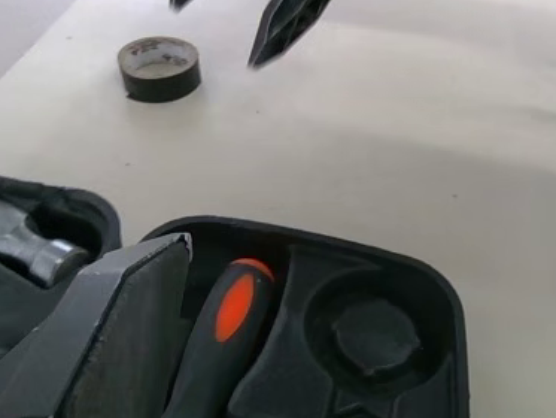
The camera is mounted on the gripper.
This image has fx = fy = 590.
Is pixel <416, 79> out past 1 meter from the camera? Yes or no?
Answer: no
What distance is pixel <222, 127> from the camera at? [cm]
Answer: approximately 35.9 centimeters
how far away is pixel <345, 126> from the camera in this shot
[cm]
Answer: approximately 35.9 centimeters
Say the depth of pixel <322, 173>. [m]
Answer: approximately 0.329 meters
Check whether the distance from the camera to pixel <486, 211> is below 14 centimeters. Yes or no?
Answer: no
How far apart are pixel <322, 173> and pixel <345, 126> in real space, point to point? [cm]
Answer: approximately 4.6 centimeters
